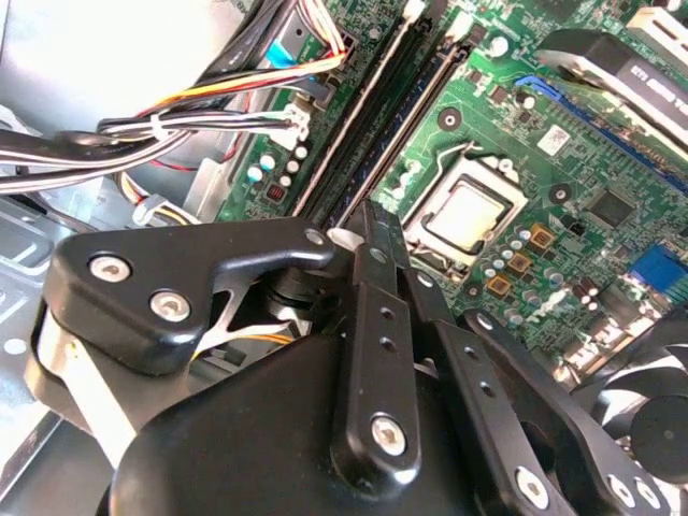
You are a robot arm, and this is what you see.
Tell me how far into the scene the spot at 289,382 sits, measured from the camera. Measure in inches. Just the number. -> 3.0
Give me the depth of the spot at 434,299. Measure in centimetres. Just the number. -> 12.2
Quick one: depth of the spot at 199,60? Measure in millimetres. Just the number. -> 224
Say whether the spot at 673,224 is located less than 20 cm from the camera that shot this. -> No.
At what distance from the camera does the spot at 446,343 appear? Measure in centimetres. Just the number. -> 9.5
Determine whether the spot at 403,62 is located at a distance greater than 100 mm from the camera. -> Yes.
